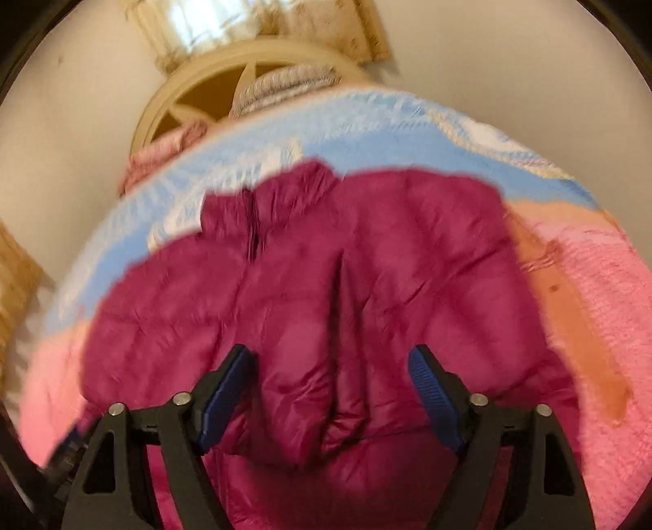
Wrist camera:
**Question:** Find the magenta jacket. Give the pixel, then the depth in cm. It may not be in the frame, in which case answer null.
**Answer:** (x=326, y=285), 17.0 centimetres

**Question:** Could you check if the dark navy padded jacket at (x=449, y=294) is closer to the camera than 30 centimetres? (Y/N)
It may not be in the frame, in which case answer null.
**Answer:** null

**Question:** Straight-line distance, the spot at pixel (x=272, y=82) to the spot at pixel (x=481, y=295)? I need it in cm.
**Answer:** Around 144.4 centimetres.

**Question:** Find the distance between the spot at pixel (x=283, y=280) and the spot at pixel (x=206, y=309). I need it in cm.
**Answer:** Looks like 8.2 centimetres.

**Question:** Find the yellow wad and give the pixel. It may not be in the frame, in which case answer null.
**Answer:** null

